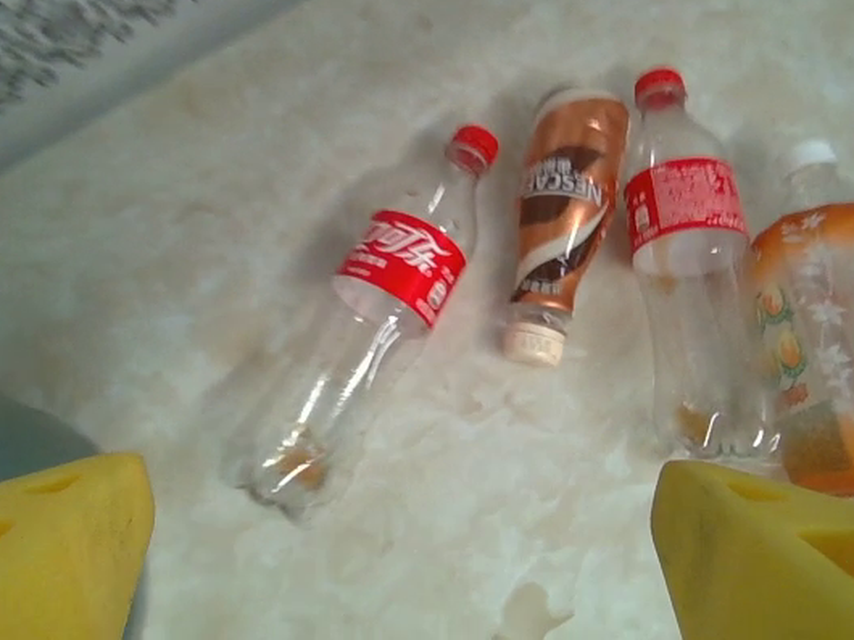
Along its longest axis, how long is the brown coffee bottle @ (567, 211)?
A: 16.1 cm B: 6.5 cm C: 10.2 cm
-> A
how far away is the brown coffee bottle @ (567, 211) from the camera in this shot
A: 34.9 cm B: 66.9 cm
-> A
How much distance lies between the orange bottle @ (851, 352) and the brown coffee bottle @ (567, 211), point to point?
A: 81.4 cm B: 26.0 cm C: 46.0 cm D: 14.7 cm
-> D
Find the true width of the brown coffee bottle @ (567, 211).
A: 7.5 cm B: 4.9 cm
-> B
